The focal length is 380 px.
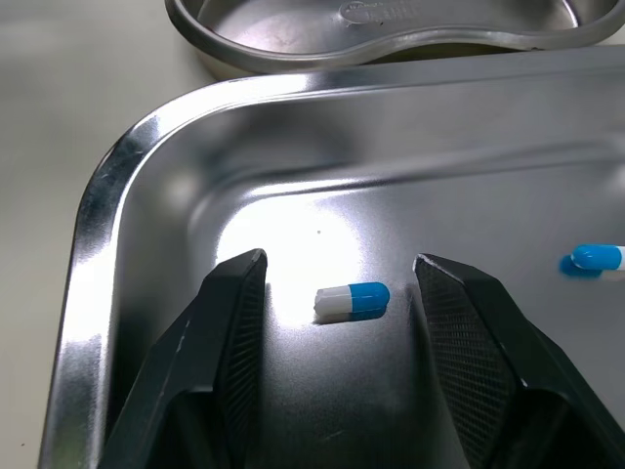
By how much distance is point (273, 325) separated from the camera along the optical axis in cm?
10.3

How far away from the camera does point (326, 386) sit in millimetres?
97

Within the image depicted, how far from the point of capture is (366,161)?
0.408ft

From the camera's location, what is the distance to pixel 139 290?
0.297ft

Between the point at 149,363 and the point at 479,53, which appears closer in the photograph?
the point at 149,363

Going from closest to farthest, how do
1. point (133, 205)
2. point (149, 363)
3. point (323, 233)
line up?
point (149, 363) → point (133, 205) → point (323, 233)

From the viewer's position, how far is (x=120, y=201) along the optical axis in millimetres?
93

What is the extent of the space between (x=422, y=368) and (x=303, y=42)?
0.440 feet

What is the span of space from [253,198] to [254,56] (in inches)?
1.97

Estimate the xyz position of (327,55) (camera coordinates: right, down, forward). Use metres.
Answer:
(0.005, -0.061, 0.127)

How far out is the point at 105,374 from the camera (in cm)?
7.5

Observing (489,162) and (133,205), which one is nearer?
(133,205)

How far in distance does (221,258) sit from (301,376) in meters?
0.040

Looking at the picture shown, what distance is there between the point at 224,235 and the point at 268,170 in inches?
0.97

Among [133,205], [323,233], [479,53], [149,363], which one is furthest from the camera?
[479,53]

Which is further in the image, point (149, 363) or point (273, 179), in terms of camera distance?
point (273, 179)

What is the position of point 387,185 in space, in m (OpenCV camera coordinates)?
(0.024, -0.017, 0.124)

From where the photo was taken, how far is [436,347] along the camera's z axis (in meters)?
0.094

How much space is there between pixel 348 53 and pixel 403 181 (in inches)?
1.85

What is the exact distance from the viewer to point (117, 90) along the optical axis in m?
0.138

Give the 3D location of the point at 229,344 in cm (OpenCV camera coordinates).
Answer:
(-1.4, 1.9, 6.7)

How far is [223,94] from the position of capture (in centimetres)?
10.8

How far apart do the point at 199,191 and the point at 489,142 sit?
0.096 meters
